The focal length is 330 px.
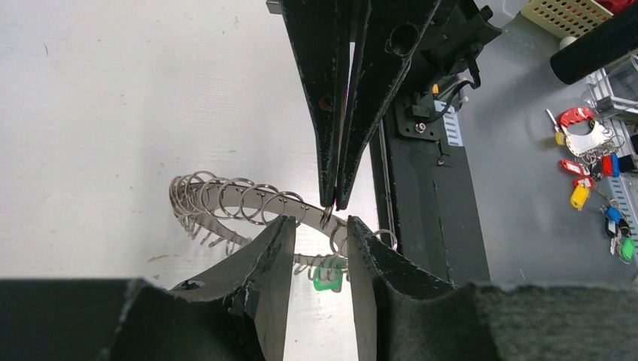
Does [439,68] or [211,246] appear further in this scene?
[439,68]

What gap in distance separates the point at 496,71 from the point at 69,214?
633 millimetres

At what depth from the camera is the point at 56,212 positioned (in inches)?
10.84

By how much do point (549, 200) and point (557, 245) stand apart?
7.1 centimetres

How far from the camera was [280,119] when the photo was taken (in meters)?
0.381

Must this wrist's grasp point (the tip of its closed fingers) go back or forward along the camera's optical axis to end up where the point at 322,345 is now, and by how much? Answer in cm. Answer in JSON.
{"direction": "forward", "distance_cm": 16.9}

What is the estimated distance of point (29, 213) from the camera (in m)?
0.269

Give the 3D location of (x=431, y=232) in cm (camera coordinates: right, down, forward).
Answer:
(13.5, 6.2, 40.9)

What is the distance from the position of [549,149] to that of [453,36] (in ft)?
1.043

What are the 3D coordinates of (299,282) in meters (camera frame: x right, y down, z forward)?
(-0.024, 0.100, 0.330)

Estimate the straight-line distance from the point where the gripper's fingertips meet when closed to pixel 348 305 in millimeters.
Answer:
222

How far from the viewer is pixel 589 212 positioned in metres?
0.533

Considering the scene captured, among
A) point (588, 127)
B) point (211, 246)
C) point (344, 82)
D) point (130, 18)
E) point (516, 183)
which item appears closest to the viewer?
point (344, 82)

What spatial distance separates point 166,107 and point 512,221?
47.2cm

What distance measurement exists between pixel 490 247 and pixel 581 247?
18.8cm

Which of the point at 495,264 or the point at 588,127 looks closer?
the point at 495,264

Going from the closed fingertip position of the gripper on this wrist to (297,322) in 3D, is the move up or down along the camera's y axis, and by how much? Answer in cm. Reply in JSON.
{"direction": "down", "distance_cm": 11.7}

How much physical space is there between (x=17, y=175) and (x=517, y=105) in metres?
0.666

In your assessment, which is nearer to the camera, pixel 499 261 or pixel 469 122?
pixel 499 261

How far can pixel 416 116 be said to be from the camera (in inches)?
17.52

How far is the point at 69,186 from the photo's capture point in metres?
0.285

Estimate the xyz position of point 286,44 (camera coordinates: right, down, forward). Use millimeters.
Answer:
(-47, -177, 419)

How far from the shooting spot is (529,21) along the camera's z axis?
65.4cm

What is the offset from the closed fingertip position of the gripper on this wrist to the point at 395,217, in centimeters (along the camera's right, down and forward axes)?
(9.0, 2.4, 25.3)

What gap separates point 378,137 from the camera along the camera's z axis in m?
0.442

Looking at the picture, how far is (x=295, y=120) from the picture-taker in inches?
15.25

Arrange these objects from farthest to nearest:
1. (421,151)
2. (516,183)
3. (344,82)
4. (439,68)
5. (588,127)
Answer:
1. (588,127)
2. (516,183)
3. (421,151)
4. (439,68)
5. (344,82)
